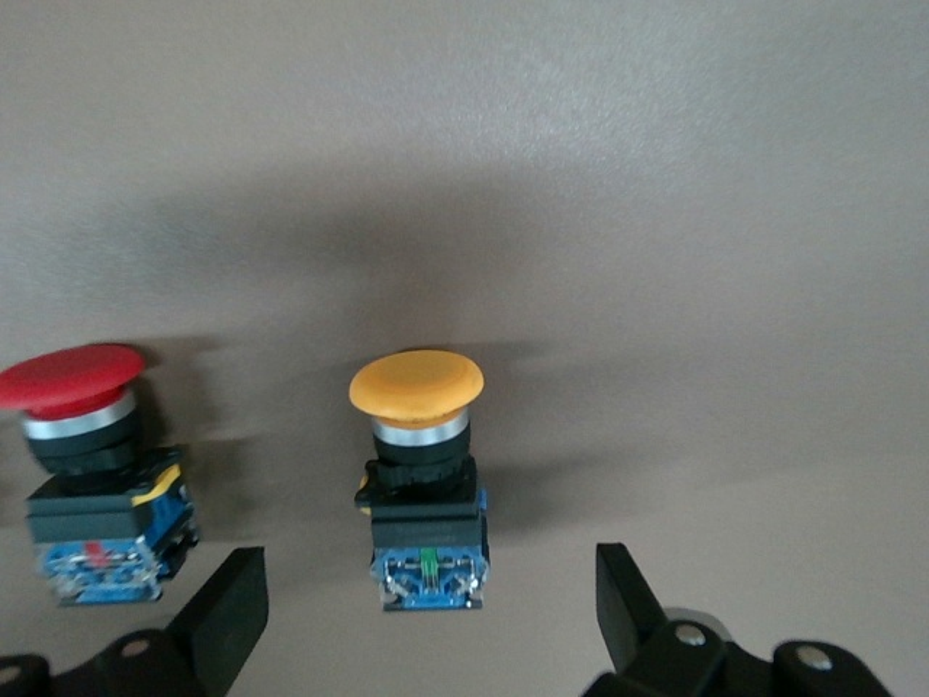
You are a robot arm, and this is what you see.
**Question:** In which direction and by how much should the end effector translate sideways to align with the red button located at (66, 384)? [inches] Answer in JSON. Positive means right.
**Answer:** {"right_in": -4}

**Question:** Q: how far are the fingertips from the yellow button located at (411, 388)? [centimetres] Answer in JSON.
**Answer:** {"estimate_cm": 5}

